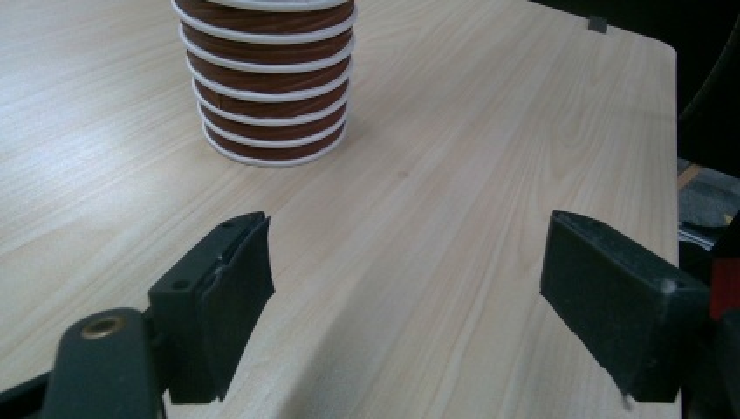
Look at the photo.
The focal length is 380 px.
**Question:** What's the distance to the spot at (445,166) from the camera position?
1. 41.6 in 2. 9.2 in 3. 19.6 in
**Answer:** 2

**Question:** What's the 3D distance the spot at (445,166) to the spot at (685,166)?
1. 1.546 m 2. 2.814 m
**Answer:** 1

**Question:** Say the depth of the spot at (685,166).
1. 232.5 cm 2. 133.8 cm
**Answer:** 2

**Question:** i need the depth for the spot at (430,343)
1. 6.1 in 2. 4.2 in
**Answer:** 1

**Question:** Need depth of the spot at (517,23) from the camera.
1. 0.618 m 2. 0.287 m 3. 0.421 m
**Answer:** 3

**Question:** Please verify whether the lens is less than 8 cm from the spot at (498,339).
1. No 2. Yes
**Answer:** 1

